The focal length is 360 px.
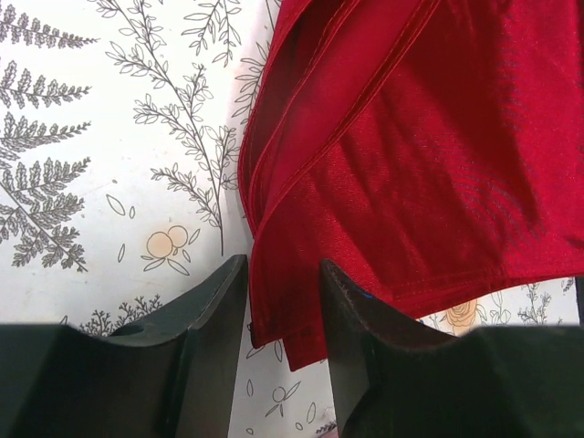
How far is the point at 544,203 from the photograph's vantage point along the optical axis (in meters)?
0.22

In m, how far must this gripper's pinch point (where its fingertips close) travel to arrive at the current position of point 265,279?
0.01

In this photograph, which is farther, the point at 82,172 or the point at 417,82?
the point at 417,82

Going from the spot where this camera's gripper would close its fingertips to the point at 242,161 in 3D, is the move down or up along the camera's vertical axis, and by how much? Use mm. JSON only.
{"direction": "up", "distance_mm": 43}

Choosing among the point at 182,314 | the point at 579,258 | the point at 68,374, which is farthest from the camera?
the point at 579,258

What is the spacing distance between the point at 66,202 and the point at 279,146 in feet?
0.27

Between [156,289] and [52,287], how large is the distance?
35 millimetres

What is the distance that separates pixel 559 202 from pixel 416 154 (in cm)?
12.0

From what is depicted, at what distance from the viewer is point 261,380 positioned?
0.16 m

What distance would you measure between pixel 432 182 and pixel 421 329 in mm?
134

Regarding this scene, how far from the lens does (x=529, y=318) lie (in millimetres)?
235

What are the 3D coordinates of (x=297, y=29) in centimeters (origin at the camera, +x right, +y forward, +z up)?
(0.5, 15.2, 8.3)

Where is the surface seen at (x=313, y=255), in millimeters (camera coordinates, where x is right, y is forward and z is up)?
(13, 164, -15)

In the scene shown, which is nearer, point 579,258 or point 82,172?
point 82,172

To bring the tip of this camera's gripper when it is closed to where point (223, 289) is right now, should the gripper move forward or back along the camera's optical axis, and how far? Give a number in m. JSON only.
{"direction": "back", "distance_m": 0.046}

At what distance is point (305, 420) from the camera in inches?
6.60

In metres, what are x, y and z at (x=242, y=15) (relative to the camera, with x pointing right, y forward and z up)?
(-0.018, 0.150, 0.087)

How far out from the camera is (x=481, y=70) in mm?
206

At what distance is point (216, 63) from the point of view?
0.15 m

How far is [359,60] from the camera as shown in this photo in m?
0.14

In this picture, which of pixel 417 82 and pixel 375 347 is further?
pixel 417 82

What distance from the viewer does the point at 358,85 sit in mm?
141

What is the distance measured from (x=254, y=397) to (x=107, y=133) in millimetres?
124

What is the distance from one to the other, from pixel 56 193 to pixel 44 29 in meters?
0.06

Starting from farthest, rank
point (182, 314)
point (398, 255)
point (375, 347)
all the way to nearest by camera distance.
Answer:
point (398, 255) → point (182, 314) → point (375, 347)

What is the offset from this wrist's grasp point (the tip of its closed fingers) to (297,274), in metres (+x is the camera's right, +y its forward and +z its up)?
(0.007, 0.011, -0.005)

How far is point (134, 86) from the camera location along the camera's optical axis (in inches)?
5.27
